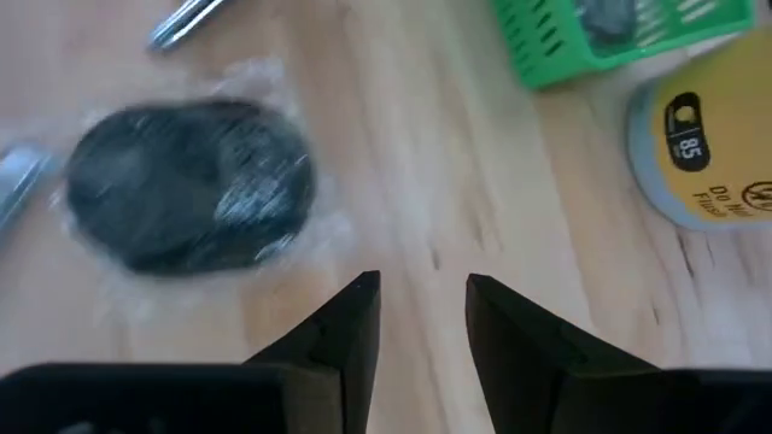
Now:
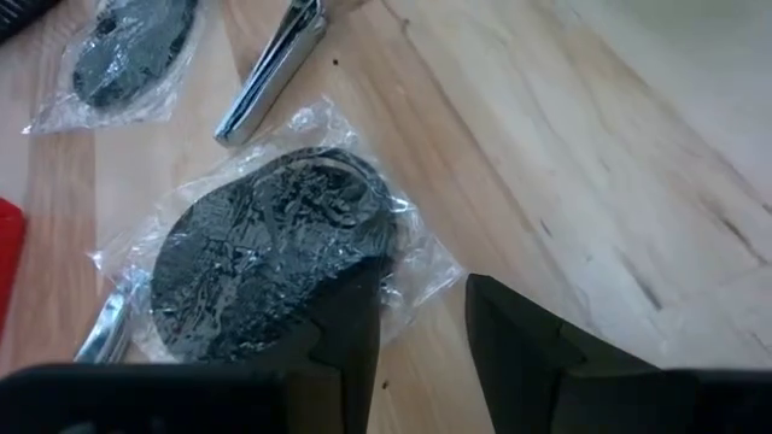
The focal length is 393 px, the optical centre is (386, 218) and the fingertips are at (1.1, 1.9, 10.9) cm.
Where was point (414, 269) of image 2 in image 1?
[322, 233]
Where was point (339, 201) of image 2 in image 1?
[274, 156]
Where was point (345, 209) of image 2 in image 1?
[278, 163]
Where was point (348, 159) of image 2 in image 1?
[285, 124]
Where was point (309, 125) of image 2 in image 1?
[255, 78]
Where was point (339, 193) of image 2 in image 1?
[274, 149]
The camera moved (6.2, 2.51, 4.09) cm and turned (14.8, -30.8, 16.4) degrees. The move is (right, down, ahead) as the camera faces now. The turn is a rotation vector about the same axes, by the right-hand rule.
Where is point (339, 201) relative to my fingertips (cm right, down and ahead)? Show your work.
Match in image 1: (274, 156)
Lens distortion: small
Without the rotation = (274, 156) rotated by (-14.8, 30.8, -16.4) degrees = (491, 262)
Disparity in x = 491 - 339 = 152 px
Pixels from centre = 491 - 386 = 105 px
Depth = (focal length × move right - pixels from centre × move ahead) / disparity = (393 × 6.2 - 105 × 4.09) / 152 = (2436.6 - 429.45) / 152 = 2007.15 / 152 = 13.2 cm
Right of the camera = (x - centre x) × depth / focal length = (339 - 386) × 13.2 / 393 = -1.6 cm
Down from the camera = (y - centre y) × depth / focal length = (201 - 218) × 13.2 / 393 = -0.6 cm
Offset = (right, down, depth) - fingertips = (-1.6, -0.6, 13.2) - (1.1, 1.9, 10.9) = (-2.7, -2.5, 2.3) cm
Between the fingers? no
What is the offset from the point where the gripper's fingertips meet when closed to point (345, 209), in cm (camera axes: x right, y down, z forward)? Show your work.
Match in image 1: (278, 163)
Lens distortion: small
Without the rotation = (278, 163) rotated by (-14.8, 30.8, -16.4) degrees = (497, 268)
Disparity in x = 497 - 345 = 152 px
Pixels from centre = 497 - 386 = 111 px
Depth = (focal length × move right - pixels from centre × move ahead) / disparity = (393 × 6.2 - 111 × 4.09) / 152 = (2436.6 - 453.99) / 152 = 1982.61 / 152 = 13.0 cm
Right of the camera = (x - centre x) × depth / focal length = (345 - 386) × 13.0 / 393 = -1.4 cm
Down from the camera = (y - centre y) × depth / focal length = (209 - 218) × 13.0 / 393 = -0.3 cm
Offset = (right, down, depth) - fingertips = (-1.4, -0.3, 13.0) - (1.1, 1.9, 10.9) = (-2.5, -2.2, 2.1) cm
Between the fingers? no
